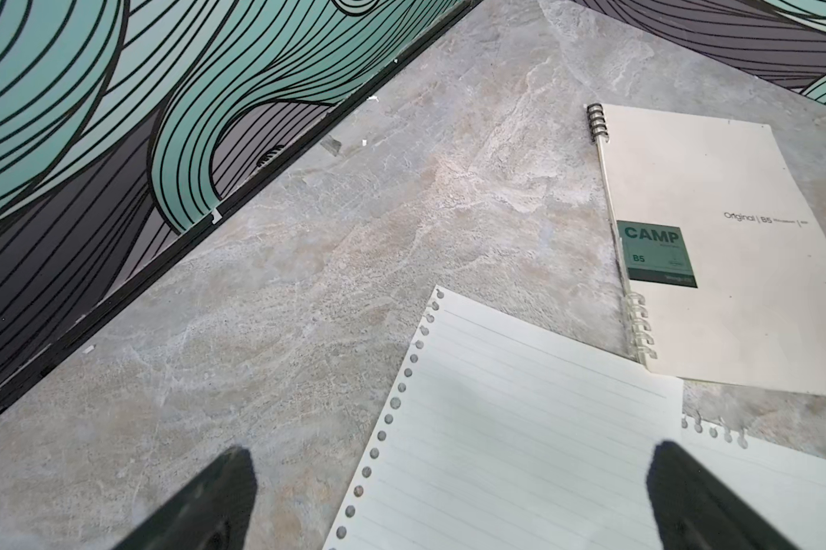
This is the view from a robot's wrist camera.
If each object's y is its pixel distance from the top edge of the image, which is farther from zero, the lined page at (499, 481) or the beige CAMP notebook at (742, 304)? the lined page
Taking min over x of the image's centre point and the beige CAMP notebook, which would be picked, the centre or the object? the centre
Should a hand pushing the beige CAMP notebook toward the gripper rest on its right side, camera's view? yes
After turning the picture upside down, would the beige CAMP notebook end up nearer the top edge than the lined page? no
